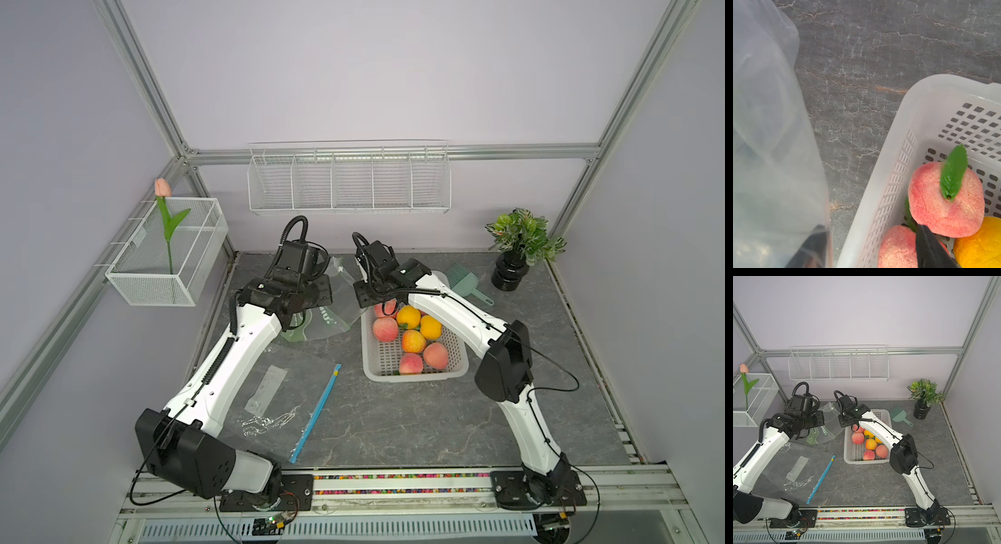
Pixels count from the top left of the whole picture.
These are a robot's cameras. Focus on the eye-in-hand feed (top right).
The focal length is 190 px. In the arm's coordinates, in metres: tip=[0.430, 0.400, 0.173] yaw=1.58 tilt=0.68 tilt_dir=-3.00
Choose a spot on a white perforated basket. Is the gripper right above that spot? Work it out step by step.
White perforated basket: at (919, 93)
Spot straight below the gripper: (878, 215)
Error right in the picture ≈ 0.035 m
Error up in the picture ≈ 0.092 m
Picture right, in the arm's axes = (cos(yaw), sin(yaw)) = (cos(1.58), sin(1.58)) = (-0.009, 1.000)
Picture up, in the arm's axes = (-sin(yaw), cos(yaw)) = (-1.000, -0.009)
Move = error right · picture right + error up · picture up = 0.035 · (-0.009, 1.000) + 0.092 · (-1.000, -0.009) = (-0.092, 0.034) m
New position = tip + move = (0.430, 0.400) + (-0.092, 0.034) = (0.338, 0.434) m
Distance to move = √((-0.092)² + 0.034²) = 0.098 m
Lined up (within 0.02 m)? 0.098 ≥ 0.02, so no
